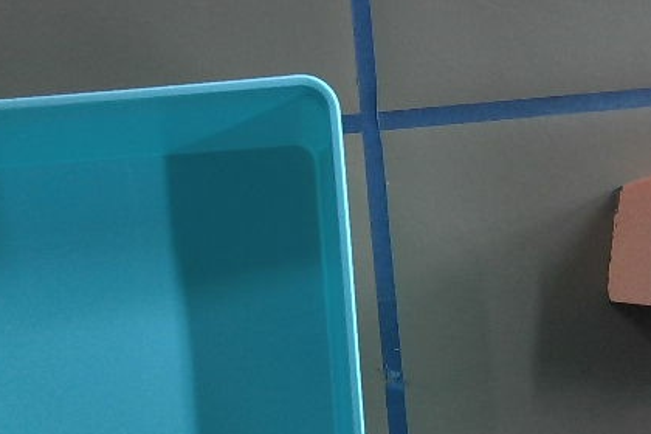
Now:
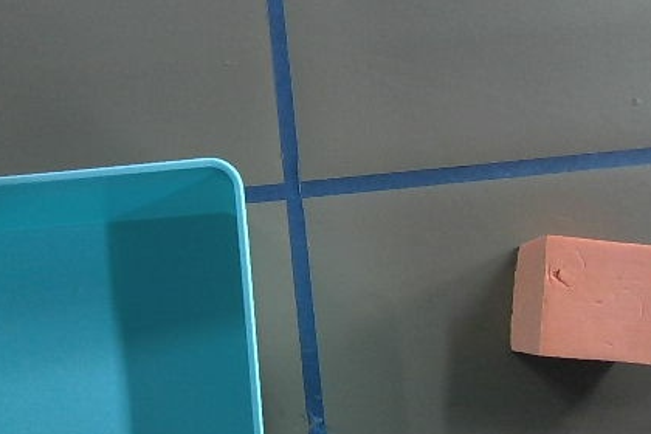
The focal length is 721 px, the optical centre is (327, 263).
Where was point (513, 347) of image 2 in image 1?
[613, 298]
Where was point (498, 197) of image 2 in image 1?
[598, 131]
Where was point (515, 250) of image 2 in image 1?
[617, 190]
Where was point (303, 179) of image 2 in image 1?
[381, 108]
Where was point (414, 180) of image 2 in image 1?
[505, 111]
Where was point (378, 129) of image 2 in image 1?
[467, 53]
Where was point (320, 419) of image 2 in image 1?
[397, 373]
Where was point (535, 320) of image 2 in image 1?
[648, 267]
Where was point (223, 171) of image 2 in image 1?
[317, 90]
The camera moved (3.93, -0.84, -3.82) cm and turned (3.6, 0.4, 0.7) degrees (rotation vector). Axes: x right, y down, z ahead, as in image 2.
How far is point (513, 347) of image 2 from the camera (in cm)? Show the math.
In image 1: (613, 298)
Lens distortion: small
With the camera's turn undone = (613, 298) rotated by (-3.6, -0.4, -0.7) degrees = (609, 340)
Disparity in x = 609 - 513 = 96 px
Pixels from centre = 609 - 327 = 282 px
Depth = (focal length · move right - pixels from centre · move ahead) / disparity = (721 · 3.93 - 282 · (-3.82)) / 96 = (2833.53 - (-1077.24)) / 96 = 3910.77 / 96 = 40.7 cm
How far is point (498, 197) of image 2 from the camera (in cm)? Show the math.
In image 1: (598, 131)
Lens distortion: small
With the camera's turn undone = (598, 131) rotated by (-3.6, -0.4, -0.7) degrees = (588, 174)
Disparity in x = 588 - 498 = 90 px
Pixels from centre = 588 - 327 = 261 px
Depth = (focal length · move right - pixels from centre · move ahead) / disparity = (721 · 3.93 - 261 · (-3.82)) / 90 = (2833.53 - (-997.02)) / 90 = 3830.55 / 90 = 42.6 cm
